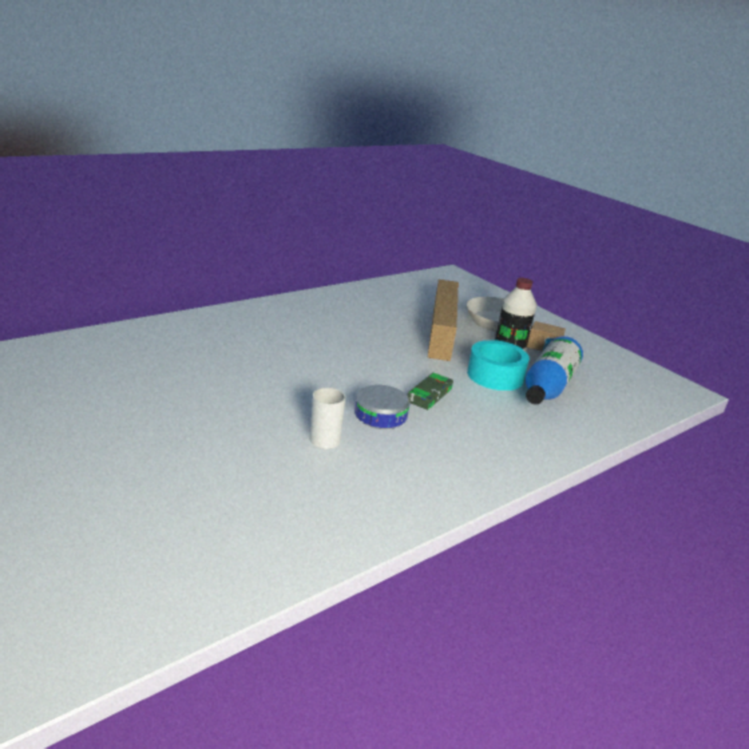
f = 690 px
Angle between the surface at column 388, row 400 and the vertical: 90°
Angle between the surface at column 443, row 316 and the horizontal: 0°
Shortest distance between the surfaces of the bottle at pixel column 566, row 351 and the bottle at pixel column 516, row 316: 4 centimetres
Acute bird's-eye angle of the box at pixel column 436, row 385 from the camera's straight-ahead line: 28°
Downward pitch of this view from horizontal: 28°
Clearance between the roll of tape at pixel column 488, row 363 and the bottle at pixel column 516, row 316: 5 centimetres
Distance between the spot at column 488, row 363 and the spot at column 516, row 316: 16 centimetres
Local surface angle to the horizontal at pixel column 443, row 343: 90°
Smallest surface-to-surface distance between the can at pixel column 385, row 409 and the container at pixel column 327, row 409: 5 centimetres
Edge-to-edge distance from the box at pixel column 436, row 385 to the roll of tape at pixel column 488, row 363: 6 centimetres
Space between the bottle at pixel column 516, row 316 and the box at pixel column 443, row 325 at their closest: 8 centimetres
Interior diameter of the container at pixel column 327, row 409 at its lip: 4 centimetres
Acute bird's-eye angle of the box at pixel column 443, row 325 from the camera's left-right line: 83°
